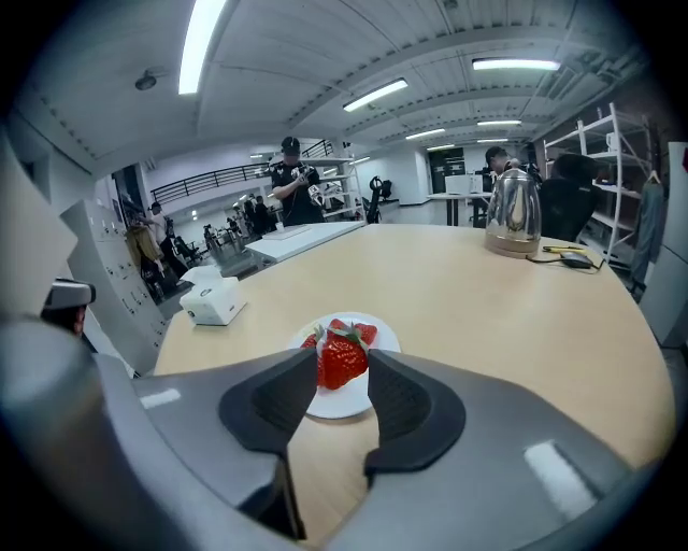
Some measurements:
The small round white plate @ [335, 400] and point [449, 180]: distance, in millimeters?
2650 millimeters

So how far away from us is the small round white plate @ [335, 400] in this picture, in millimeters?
137 millimeters

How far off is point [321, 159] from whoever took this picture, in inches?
121.1 inches

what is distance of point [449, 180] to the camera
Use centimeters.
186.3 centimeters

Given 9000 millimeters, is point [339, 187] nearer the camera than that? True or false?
true

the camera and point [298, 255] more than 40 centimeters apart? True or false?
true

